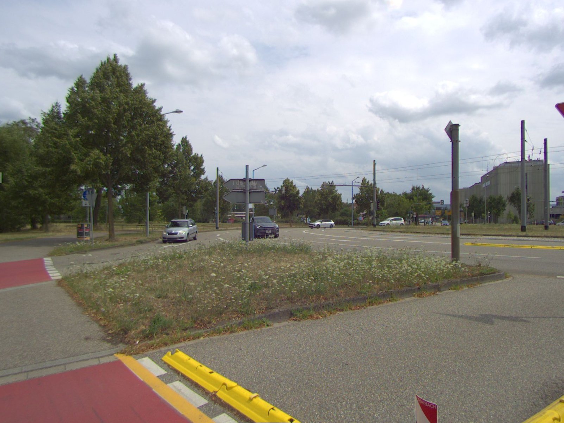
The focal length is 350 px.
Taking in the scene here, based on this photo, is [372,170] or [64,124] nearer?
[64,124]

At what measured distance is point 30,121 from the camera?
43.2m

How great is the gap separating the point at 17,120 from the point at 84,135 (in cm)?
2837

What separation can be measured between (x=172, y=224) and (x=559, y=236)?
74.4 ft

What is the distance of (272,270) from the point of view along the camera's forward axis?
8.19 m

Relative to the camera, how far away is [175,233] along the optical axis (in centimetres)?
2241

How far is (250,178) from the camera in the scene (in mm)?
14458

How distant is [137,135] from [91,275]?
1587cm

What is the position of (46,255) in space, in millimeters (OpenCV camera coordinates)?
(-9469, 1702, 13665)

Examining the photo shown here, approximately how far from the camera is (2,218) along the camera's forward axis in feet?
110

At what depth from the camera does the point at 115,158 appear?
78.6 ft

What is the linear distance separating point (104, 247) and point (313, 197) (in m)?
58.5

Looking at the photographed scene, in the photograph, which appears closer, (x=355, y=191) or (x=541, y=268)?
(x=541, y=268)

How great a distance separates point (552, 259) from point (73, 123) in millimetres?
24142

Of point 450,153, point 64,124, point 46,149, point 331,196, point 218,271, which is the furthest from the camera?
point 331,196

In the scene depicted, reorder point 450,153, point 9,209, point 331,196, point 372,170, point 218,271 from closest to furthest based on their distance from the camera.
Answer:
point 218,271 < point 450,153 < point 9,209 < point 372,170 < point 331,196

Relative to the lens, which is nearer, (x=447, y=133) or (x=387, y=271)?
(x=387, y=271)

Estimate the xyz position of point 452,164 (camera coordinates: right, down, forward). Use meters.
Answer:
(4.50, -1.19, 9.31)

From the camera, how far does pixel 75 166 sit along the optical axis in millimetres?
18892

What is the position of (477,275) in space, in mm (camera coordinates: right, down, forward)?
(4481, 1404, 8073)

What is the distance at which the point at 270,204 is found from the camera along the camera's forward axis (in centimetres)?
7327

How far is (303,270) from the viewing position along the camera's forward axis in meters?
7.37

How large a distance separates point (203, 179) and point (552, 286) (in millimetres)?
39730
